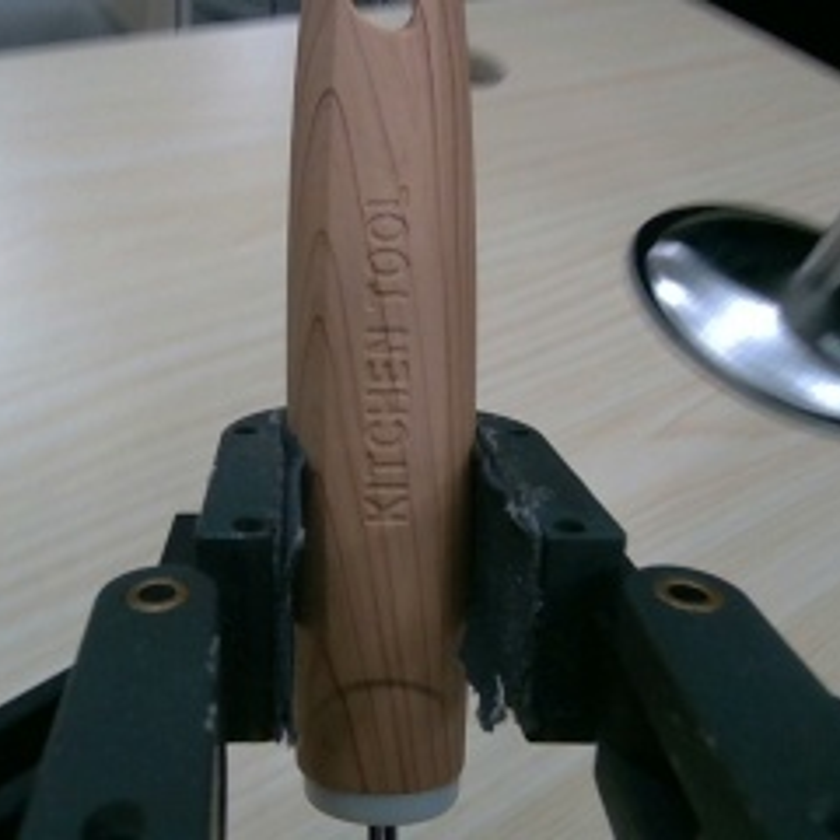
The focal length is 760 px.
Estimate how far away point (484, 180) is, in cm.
36.3
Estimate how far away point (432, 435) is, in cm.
9.1
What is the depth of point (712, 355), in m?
0.296
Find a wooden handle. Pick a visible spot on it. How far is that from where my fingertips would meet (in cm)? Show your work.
Where the fingertips would meet: at (380, 470), depth: about 11.4 cm
Wooden handle: at (383, 159), depth: about 9.0 cm
Ahead = object depth - fingertip depth = 9.0 - 11.4 = -2.4 cm
Right of the fingertips: about -0.2 cm
Down from the fingertips: about -3.8 cm
Distance = sqrt(ahead^2 + right^2 + down^2) = sqrt((-2.4)^2 + (-0.2)^2 + (-3.8)^2) = 4.5 cm
